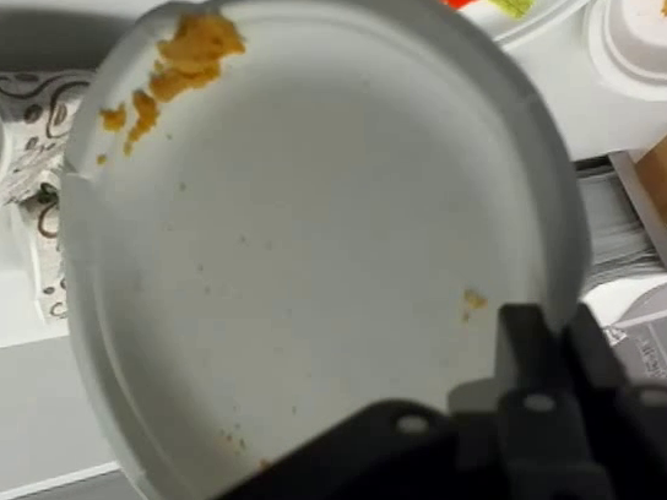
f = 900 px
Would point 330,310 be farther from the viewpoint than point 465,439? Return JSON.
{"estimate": true}

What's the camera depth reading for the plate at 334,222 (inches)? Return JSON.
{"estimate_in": 7.6}

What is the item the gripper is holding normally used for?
Serving food

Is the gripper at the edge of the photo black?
Yes, it's black.

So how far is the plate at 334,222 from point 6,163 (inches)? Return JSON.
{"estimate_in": 7.3}

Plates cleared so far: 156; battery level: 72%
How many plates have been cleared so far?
So far, 156 plates have been cleared.

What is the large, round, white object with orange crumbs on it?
It is a disposable plate.

